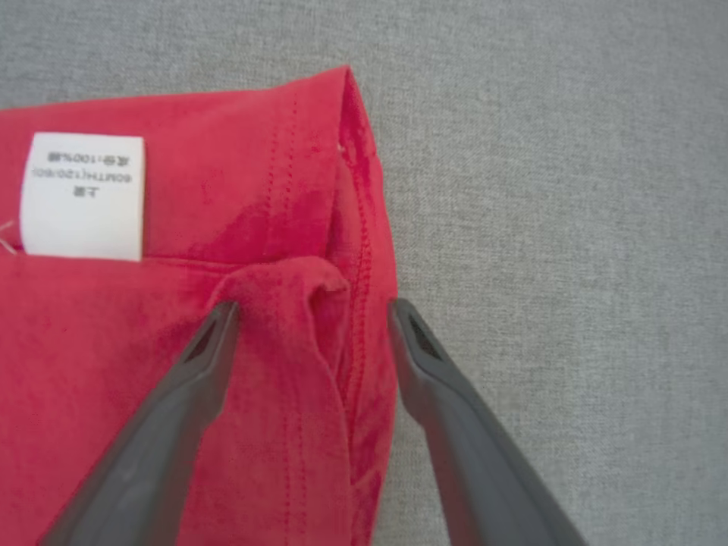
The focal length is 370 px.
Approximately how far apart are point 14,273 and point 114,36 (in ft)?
0.278

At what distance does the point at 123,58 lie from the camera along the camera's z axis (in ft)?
0.386

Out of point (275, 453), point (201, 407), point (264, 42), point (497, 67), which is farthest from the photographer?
point (497, 67)

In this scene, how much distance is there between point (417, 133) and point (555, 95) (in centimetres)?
6.1

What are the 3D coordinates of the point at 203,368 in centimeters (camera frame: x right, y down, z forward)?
(-3.7, 2.2, 8.0)

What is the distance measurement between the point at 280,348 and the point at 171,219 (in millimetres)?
47

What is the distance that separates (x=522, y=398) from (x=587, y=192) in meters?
0.082

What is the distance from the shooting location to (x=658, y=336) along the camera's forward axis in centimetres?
15.0

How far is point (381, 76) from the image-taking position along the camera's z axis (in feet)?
0.452

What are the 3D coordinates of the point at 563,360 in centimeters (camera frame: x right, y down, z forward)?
(7.1, 3.2, 13.8)

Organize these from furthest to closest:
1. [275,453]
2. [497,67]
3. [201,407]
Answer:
[497,67] → [275,453] → [201,407]

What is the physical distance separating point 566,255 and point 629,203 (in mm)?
37

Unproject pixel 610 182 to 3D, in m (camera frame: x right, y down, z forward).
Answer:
(0.094, -0.035, 0.154)

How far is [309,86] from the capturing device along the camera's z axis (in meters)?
0.112

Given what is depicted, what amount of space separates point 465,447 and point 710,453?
0.489ft

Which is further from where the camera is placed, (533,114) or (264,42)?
(533,114)

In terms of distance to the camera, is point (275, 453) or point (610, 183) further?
point (610, 183)

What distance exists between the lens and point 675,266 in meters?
0.156

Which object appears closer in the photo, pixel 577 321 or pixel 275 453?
pixel 275 453

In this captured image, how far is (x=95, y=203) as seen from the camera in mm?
88

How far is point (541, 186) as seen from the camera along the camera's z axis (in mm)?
146

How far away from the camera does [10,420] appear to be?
3.36 inches

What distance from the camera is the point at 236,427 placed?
3.89 inches
